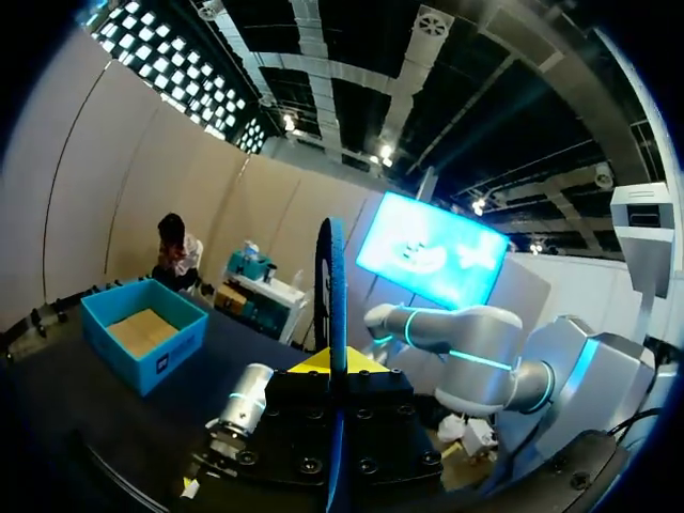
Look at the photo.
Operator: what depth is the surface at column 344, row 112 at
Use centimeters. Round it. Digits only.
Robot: 578
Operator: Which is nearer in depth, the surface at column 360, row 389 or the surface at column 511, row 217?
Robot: surface at column 360, row 389
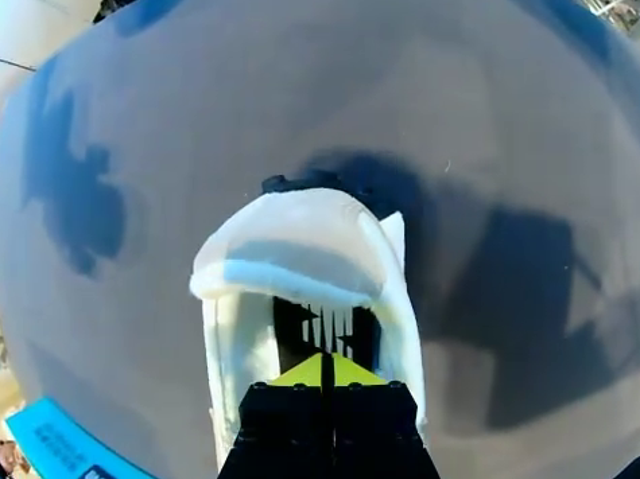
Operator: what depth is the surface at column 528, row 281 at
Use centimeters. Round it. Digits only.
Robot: 16
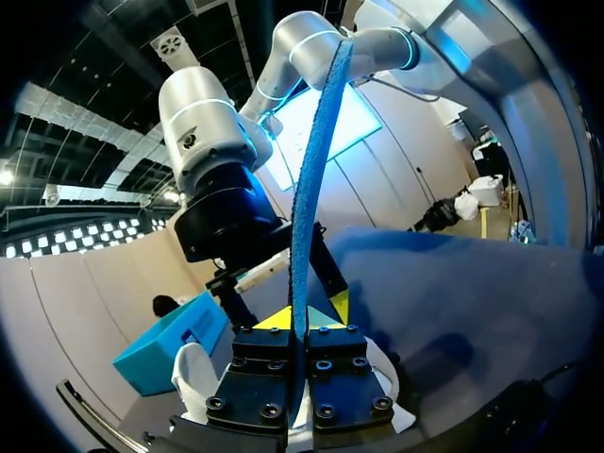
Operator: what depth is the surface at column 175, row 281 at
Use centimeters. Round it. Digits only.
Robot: 224
